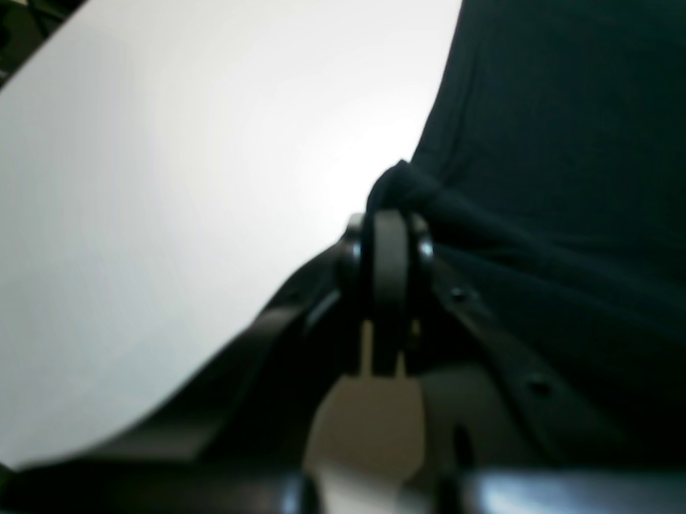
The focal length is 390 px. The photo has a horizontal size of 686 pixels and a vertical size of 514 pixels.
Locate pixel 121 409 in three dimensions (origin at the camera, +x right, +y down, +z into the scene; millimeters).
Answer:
(-106, 74, 195)

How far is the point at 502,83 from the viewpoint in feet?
0.871

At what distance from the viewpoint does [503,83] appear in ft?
0.873

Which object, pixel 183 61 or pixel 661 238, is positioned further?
pixel 183 61

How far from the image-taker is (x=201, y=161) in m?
0.261

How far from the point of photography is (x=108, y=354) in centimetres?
20.8

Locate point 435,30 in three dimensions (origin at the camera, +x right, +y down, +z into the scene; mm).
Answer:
(71, -173, 292)

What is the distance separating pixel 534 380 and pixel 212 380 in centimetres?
5.2

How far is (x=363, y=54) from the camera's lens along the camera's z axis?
0.947 feet

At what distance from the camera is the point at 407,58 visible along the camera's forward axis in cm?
28.4

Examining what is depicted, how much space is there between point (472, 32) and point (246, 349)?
1.016ft

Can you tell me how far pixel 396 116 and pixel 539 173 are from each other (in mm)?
101

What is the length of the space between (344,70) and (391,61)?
0.036 metres

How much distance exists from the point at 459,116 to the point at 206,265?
187mm

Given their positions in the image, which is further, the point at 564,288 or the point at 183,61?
the point at 183,61

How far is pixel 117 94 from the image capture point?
0.286 meters

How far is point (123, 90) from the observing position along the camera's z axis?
288mm

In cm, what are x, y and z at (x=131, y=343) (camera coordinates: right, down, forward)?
(-10.8, 4.5, 21.0)

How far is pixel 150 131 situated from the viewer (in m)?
0.274
